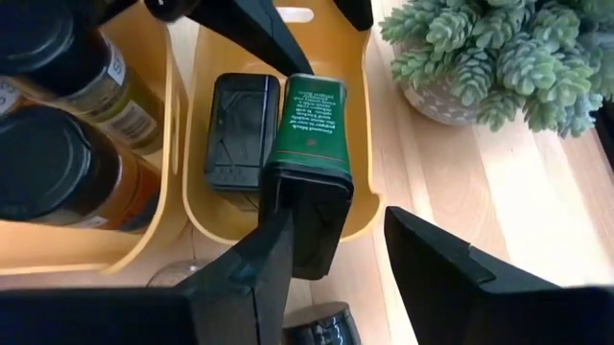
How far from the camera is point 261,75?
0.152 metres

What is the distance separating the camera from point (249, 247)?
0.075m

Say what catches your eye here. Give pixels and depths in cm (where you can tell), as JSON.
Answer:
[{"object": "black box", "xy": [235, 129], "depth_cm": 14.4}, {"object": "yellow tray", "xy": [366, 144]}]

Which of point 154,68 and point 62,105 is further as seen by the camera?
point 154,68

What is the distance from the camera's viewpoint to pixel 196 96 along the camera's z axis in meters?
0.169

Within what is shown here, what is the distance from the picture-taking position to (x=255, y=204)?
0.157 metres

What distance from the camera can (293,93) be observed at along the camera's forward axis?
0.426ft

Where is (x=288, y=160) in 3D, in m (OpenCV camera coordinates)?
(-0.006, -0.004, 0.108)

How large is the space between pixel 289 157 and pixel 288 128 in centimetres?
1.4

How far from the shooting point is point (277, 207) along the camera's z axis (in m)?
0.111

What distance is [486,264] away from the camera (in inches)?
2.68

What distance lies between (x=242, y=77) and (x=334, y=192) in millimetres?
79

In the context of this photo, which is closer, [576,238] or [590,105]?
[590,105]

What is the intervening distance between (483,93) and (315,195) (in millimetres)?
101

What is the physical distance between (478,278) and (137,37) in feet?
0.678

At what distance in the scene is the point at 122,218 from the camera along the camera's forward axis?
14.6 centimetres

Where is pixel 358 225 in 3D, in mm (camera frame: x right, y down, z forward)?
(27, 27, 161)

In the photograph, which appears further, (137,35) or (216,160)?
(137,35)
